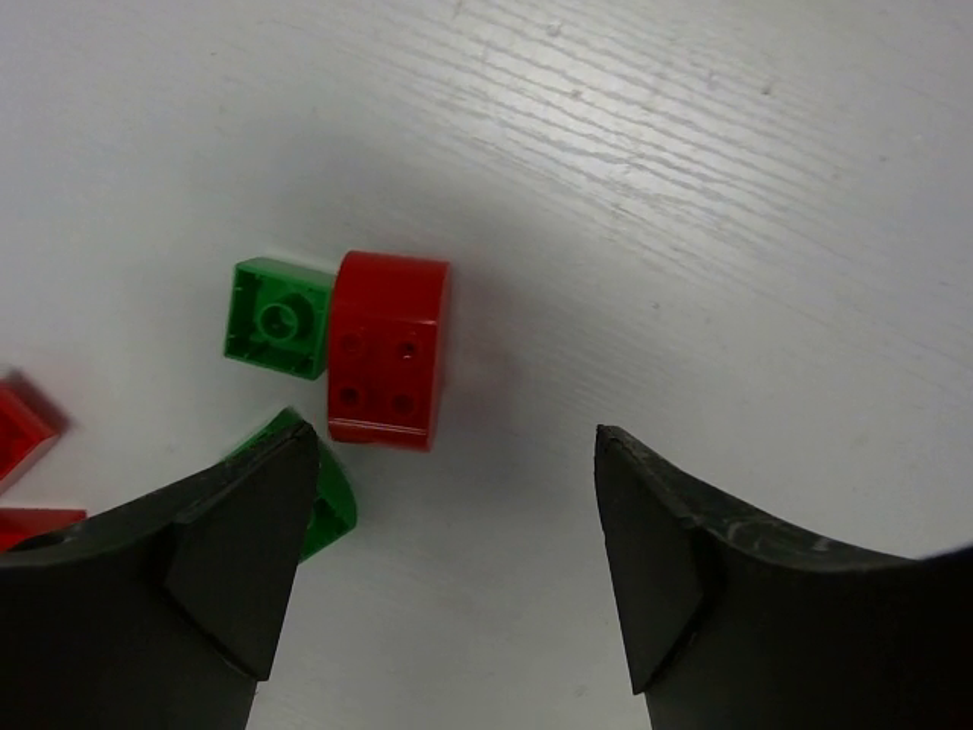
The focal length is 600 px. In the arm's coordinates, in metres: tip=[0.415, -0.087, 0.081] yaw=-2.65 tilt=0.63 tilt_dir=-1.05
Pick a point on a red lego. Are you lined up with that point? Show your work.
Red lego: pixel (389, 300)
Going straight down, the gripper lands at: (465, 369)
Offset right in the picture ≈ -0.020 m
Offset up in the picture ≈ 0.029 m
Picture right, in the arm's axes = (cos(yaw), sin(yaw)) = (cos(-2.65), sin(-2.65)) = (-0.882, -0.472)
Picture up, in the arm's axes = (-sin(yaw), cos(yaw)) = (0.472, -0.882)
Move = offset right * picture right + offset up * picture up = -0.020 * (-0.882, -0.472) + 0.029 * (0.472, -0.882) = (0.031, -0.016) m
New position = tip + move = (0.415, -0.087) + (0.031, -0.016) = (0.446, -0.103) m
Length of the move = sqrt(0.031^2 + (-0.016)^2) = 0.035 m
Lined up (within 0.02 m)? 0.035 >= 0.02, so no
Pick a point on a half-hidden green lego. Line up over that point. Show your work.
Half-hidden green lego: pixel (282, 300)
Going straight down, the gripper lands at: (465, 369)
Offset right in the picture ≈ -0.058 m
Offset up in the picture ≈ 0.027 m
Picture right, in the arm's axes = (cos(yaw), sin(yaw)) = (cos(-2.65), sin(-2.65)) = (-0.882, -0.472)
Picture up, in the arm's axes = (-sin(yaw), cos(yaw)) = (0.472, -0.882)
Move = offset right * picture right + offset up * picture up = -0.058 * (-0.882, -0.472) + 0.027 * (0.472, -0.882) = (0.064, 0.004) m
New position = tip + move = (0.415, -0.087) + (0.064, 0.004) = (0.479, -0.083) m
Length of the move = sqrt(0.064^2 + 0.004^2) = 0.064 m
Lined up before moving (within 0.02 m)? 0.064 >= 0.02, so no
